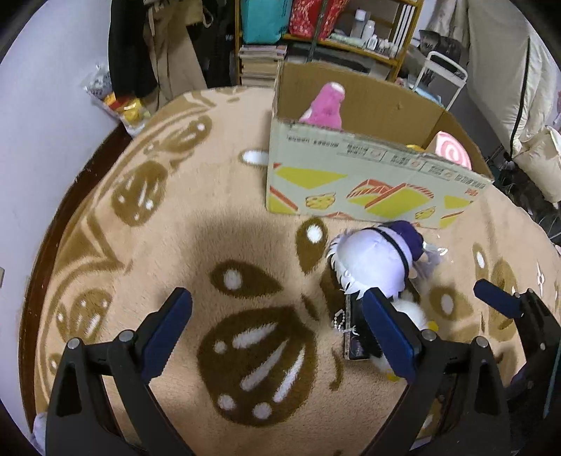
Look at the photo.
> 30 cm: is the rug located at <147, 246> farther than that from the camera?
No
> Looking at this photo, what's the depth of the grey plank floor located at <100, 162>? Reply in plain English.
This image doesn't seem to have a grey plank floor in it.
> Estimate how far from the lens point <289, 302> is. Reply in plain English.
The depth of point <289, 302> is 18.6 cm.
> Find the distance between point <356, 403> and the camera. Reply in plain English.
Looking through the camera, point <356, 403> is about 14.8 cm away.
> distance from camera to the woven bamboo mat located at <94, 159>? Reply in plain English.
The camera can't see the woven bamboo mat from here.
